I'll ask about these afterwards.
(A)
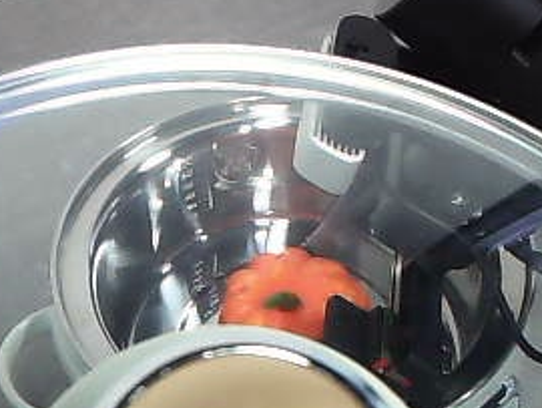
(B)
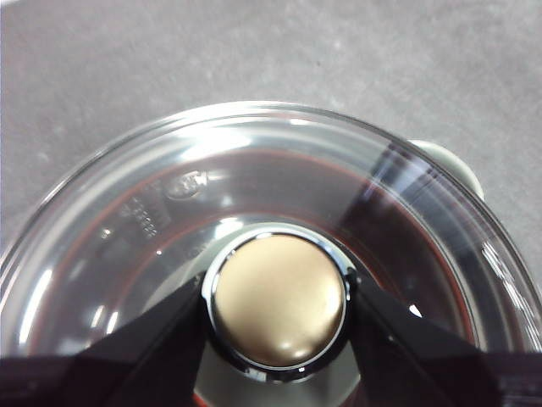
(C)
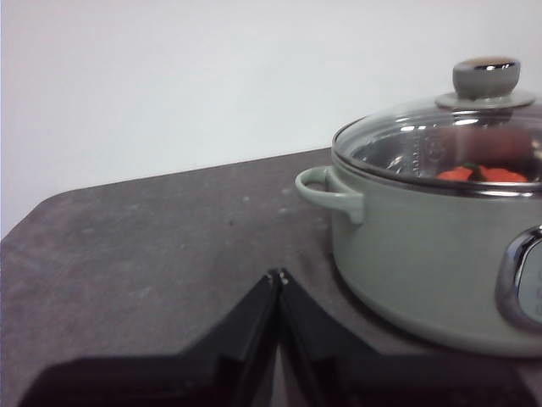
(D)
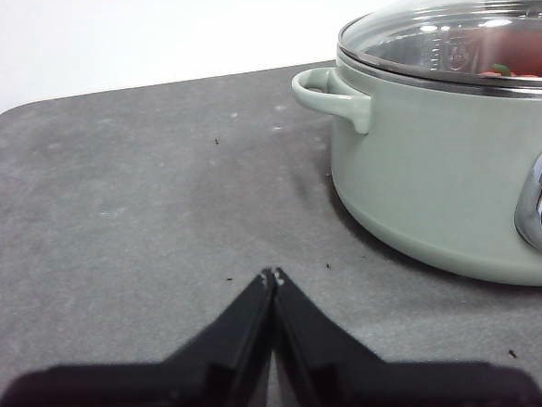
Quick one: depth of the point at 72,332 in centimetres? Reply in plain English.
The depth is 28.4 centimeters.
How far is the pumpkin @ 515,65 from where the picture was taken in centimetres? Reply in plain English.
Looks like 31.0 centimeters.
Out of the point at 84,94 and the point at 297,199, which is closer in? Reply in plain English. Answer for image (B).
The nearer one is the point at 297,199.
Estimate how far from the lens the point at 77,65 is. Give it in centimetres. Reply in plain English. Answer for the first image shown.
Depth: 19.1 centimeters.
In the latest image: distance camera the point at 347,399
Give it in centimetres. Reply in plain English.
5.2 centimeters.
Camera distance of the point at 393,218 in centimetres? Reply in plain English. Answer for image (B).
Estimated at 18.4 centimeters.
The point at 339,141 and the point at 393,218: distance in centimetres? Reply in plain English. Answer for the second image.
Close to 4.6 centimeters.
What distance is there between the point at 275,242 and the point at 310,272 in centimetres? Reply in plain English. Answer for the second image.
Approximately 1.3 centimeters.
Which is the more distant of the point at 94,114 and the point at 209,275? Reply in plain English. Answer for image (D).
The point at 94,114 is the more distant one.
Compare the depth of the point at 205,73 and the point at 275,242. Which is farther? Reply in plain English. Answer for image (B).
The point at 205,73, it's more distant.
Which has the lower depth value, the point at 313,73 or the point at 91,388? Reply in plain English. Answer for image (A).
The point at 91,388, it seems.
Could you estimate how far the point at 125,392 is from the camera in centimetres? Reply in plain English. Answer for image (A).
About 11.1 centimeters from the camera.
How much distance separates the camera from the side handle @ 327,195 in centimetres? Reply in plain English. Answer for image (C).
Maybe 28.4 centimeters.
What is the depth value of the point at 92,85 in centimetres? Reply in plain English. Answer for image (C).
Its depth is about 71.2 centimeters.
